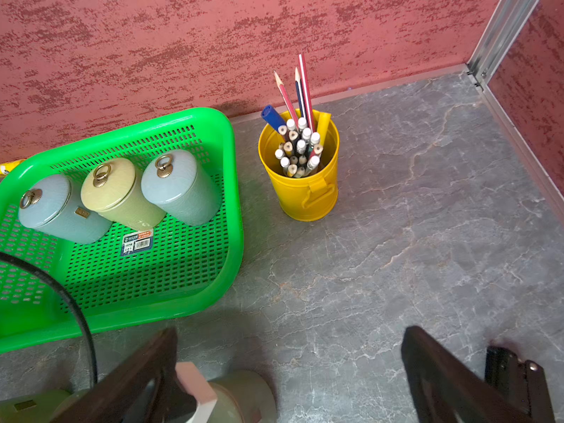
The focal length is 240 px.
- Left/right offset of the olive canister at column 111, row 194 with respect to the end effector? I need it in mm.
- left: 234 millimeters
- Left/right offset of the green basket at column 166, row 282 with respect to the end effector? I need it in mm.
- left: 177 millimeters
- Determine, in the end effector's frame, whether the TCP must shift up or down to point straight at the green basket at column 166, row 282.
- down
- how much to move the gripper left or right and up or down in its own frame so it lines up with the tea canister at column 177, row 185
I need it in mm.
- left: 140 millimeters, down: 25 millimeters
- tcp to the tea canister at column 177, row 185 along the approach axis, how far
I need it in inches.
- approximately 9 inches
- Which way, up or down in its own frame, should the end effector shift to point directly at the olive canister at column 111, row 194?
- down
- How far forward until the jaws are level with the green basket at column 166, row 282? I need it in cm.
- approximately 20 centimeters
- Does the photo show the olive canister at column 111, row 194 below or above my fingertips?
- above
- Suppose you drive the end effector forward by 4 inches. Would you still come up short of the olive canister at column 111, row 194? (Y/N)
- Y
